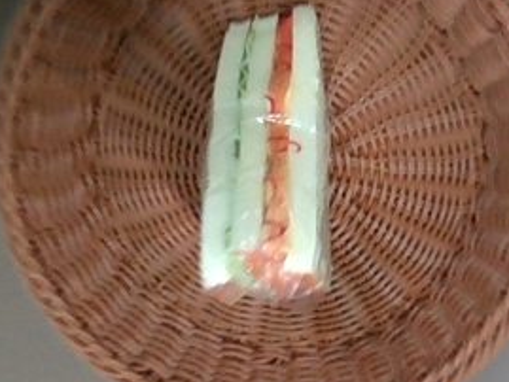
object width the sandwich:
5.5cm
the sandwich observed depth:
32.3cm
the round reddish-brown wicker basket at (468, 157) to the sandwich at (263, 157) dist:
12.9cm
